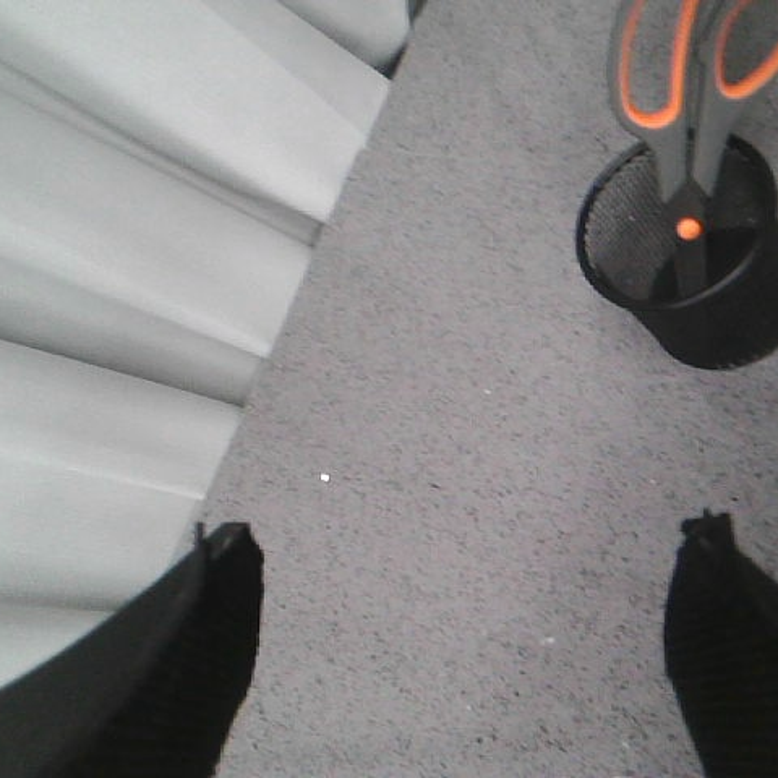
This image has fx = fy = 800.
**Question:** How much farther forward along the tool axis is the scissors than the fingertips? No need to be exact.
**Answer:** 263 millimeters

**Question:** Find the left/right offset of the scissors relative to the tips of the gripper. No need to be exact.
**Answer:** Right: 101 millimeters

